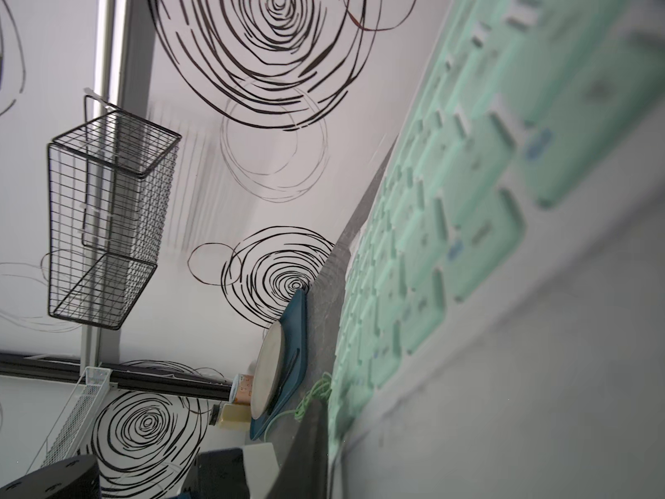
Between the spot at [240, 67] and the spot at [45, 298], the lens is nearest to the spot at [240, 67].
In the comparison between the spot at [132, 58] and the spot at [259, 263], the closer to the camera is the spot at [132, 58].
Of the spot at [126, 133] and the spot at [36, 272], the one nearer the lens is the spot at [126, 133].
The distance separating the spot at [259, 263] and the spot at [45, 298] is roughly 0.46m.
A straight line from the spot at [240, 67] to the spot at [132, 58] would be 0.14m long.
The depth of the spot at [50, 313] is 0.41m.
